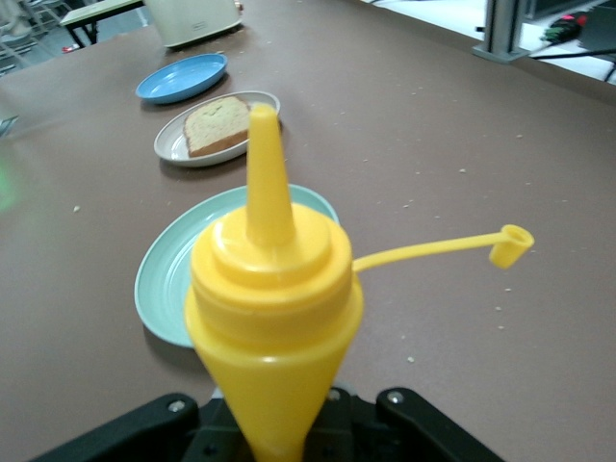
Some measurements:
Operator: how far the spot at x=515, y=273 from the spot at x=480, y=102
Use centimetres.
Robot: 28.5
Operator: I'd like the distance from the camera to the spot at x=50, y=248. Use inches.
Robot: 18.6
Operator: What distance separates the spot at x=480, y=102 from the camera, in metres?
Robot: 0.485
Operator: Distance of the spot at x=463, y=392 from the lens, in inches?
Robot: 9.5
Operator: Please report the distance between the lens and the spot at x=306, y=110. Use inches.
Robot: 22.9
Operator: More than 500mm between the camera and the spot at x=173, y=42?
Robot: Yes
